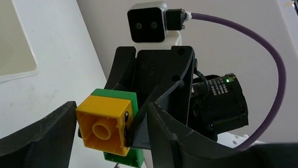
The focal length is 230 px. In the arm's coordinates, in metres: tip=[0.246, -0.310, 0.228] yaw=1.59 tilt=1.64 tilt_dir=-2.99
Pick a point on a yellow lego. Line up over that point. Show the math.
Yellow lego: at (106, 127)
Where the gripper would land: (115, 106)
Offset right in the image ≈ 0.000 m
Offset up in the image ≈ -0.015 m
Image right, in the arm's axes = (cos(yaw), sin(yaw)) = (cos(1.59), sin(1.59)) = (-0.019, 1.000)
Image up, in the arm's axes = (-sin(yaw), cos(yaw)) = (-1.000, -0.019)
Move = offset right · image right + offset up · image up = 0.000 · (-0.019, 1.000) + (-0.015) · (-1.000, -0.019) = (0.015, 0.000) m
New position = tip + move = (0.246, -0.310) + (0.015, 0.000) = (0.261, -0.310) m
Length of the move = √(0.015² + 0.000²) = 0.015 m
Lined up already (within 0.02 m)? 0.015 < 0.02, so yes
